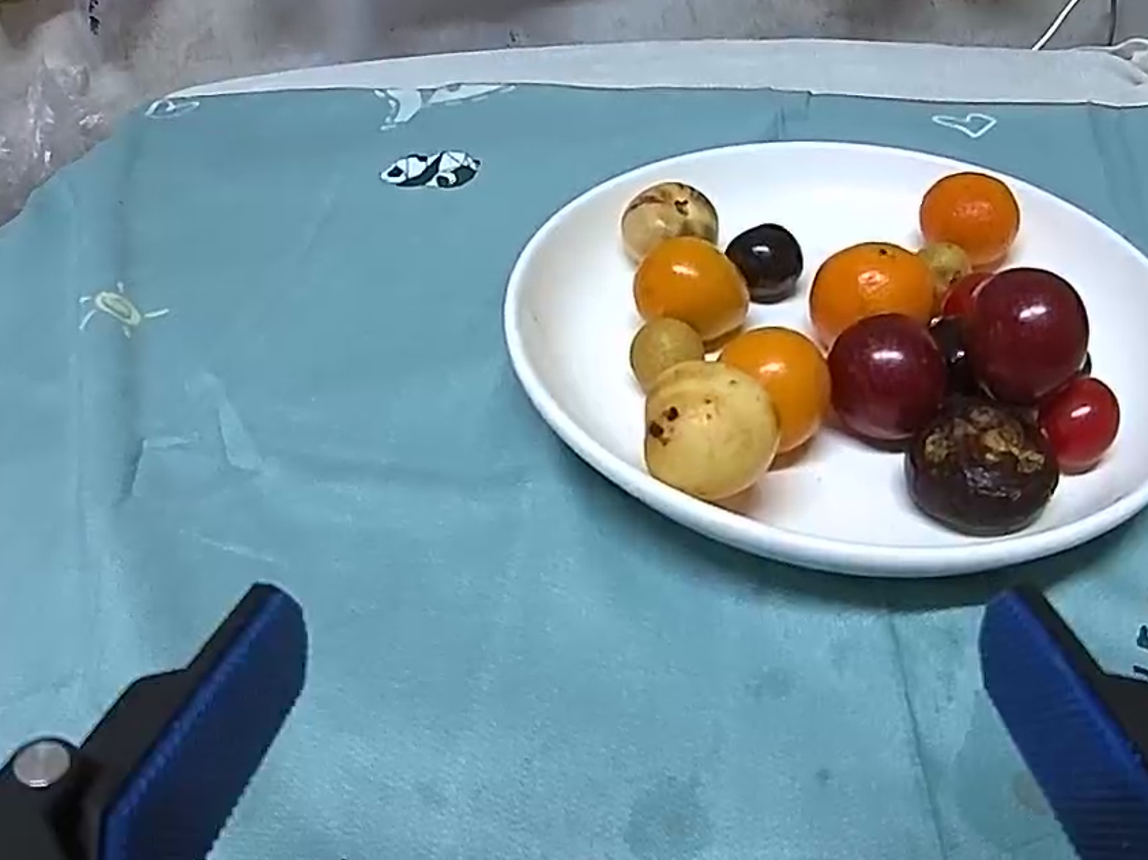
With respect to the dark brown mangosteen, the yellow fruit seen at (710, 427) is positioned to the left in the frame.
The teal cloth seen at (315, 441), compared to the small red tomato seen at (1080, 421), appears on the left side in the image.
